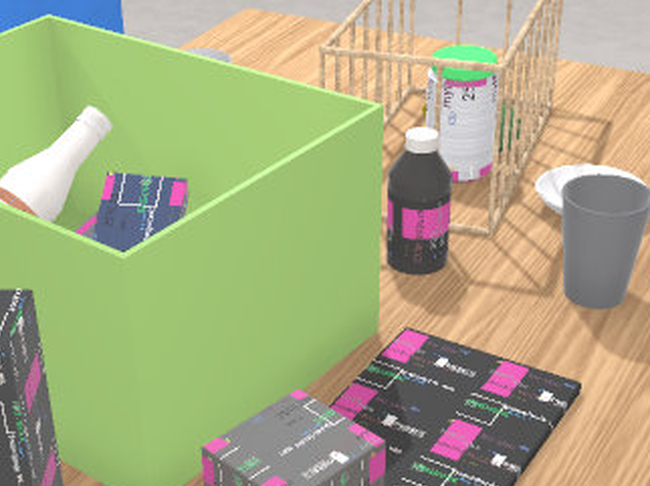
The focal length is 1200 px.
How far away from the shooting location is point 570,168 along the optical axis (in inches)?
51.87

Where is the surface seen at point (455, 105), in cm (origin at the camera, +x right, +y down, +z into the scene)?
(13.7, -14.5, 129.1)

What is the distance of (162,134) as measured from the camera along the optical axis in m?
1.15

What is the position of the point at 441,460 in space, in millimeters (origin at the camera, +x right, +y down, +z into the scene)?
(88, 166, 919)

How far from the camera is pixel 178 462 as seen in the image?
0.89m

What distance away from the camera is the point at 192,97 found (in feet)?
3.62

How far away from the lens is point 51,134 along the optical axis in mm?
1230

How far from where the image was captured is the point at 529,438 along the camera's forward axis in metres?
0.94

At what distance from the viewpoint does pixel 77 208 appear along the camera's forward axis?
4.213 feet

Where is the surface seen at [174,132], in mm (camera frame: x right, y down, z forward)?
(-143, -106, 1139)

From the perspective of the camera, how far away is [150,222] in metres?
1.04

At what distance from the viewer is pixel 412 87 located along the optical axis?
5.103ft
